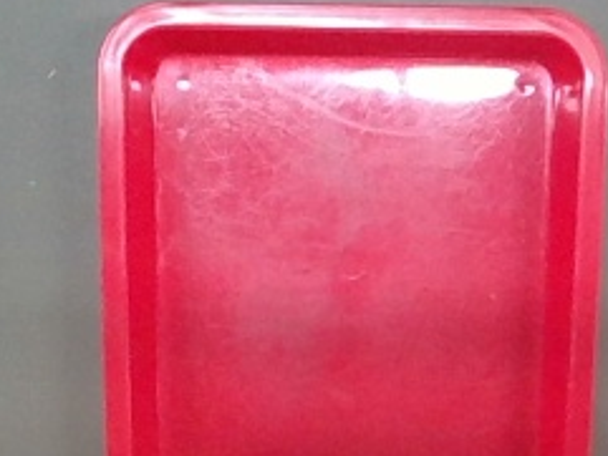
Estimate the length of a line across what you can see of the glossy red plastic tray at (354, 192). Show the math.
Physical span ≈ 26.2 cm
Edges: (107, 309), (596, 309)
Span in the image = 596 - 107 = 489 px
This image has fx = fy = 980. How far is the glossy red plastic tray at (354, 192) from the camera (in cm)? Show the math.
Distance = focal length × physical span / span in the image = 980 × 26.2 / 489 = 52.5 cm
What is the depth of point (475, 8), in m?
0.504
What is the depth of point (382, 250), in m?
0.543
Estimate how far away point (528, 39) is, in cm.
50.9
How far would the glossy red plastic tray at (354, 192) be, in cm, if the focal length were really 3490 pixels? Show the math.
Distance = focal length × physical span / span in the image = 3490 × 26.2 / 489 = 187.0 cm
